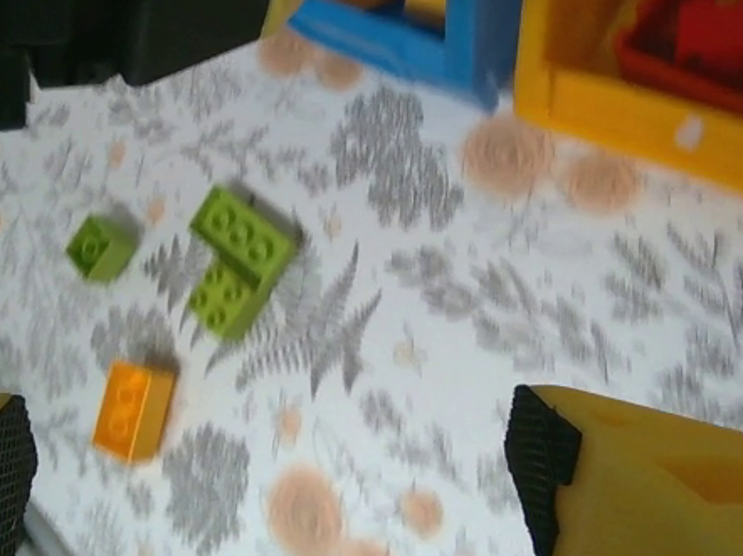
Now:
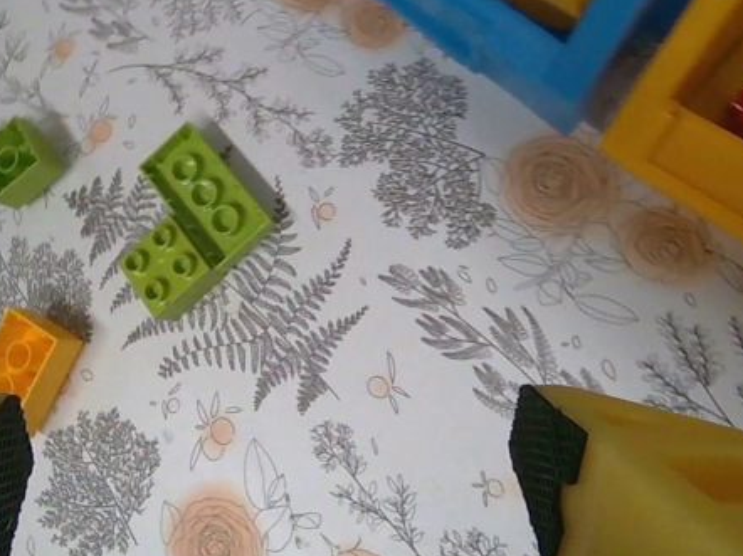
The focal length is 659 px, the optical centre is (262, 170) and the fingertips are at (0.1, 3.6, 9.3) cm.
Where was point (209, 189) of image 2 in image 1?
[242, 231]
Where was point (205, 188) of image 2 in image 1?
[239, 232]
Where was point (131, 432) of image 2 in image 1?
[224, 439]
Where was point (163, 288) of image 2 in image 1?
[220, 315]
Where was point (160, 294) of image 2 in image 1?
[219, 321]
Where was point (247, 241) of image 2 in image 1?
[277, 262]
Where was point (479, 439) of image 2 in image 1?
[488, 378]
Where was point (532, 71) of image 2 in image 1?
[436, 70]
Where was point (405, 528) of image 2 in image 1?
[447, 462]
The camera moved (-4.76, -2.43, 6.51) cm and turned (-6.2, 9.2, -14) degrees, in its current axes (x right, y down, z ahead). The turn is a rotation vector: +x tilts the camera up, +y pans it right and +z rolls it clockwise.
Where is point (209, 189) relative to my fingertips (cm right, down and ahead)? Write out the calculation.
Match in image 1: (242, 231)
Lens distortion: small
Without the rotation = (242, 231) rotated by (6.2, -9.2, 14) degrees = (130, 141)
Disparity in x = 130 - 209 = -79 px
Pixels from centre = 130 - 262 = -132 px
Depth = (focal length × move right - pixels from centre × move ahead) / disparity = (659 × (-4.76) - (-132) × 6.51) / (-79) = (-3136.84 - (-859.32)) / (-79) = -2277.52 / (-79) = 28.8 cm
Right of the camera = (x - centre x) × depth / focal length = (209 - 262) × 28.8 / 659 = -2.3 cm
Down from the camera = (y - centre y) × depth / focal length = (189 - 170) × 28.8 / 659 = 0.8 cm
From the fingertips = (right, down, depth) - fingertips = (-2.3, 0.8, 28.8) - (0.1, 3.6, 9.3) = (-2.4, -2.8, 19.5) cm
If I closed now, would that point be between the fingertips? no
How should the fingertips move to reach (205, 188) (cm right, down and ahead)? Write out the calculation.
Match in image 1: (239, 232)
Lens distortion: small
Without the rotation = (239, 232) rotated by (6.2, -9.2, 14) degrees = (127, 141)
Disparity in x = 127 - 205 = -78 px
Pixels from centre = 127 - 262 = -135 px
Depth = (focal length × move right - pixels from centre × move ahead) / disparity = (659 × (-4.76) - (-135) × 6.51) / (-78) = (-3136.84 - (-878.85)) / (-78) = -2257.99 / (-78) = 28.9 cm
Right of the camera = (x - centre x) × depth / focal length = (205 - 262) × 28.9 / 659 = -2.5 cm
Down from the camera = (y - centre y) × depth / focal length = (188 - 170) × 28.9 / 659 = 0.8 cm
From the fingertips = (right, down, depth) - fingertips = (-2.5, 0.8, 28.9) - (0.1, 3.6, 9.3) = (-2.6, -2.8, 19.6) cm
If I closed now, would that point be between the fingertips? no
